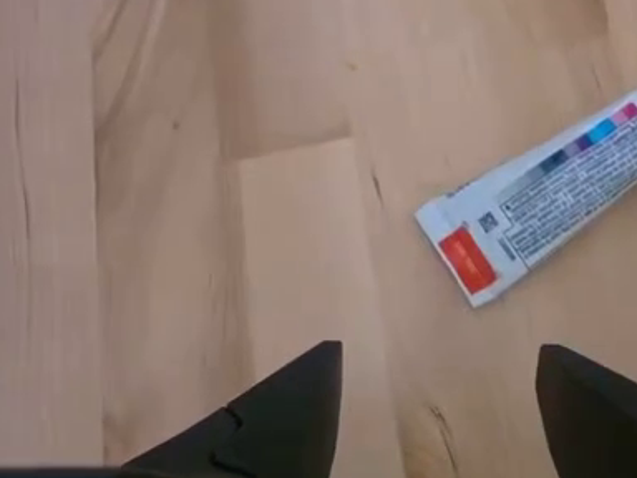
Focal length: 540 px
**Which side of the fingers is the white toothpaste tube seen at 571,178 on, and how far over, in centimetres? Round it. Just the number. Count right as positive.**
+4

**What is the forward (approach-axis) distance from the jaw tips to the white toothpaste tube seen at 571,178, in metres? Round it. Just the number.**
0.06

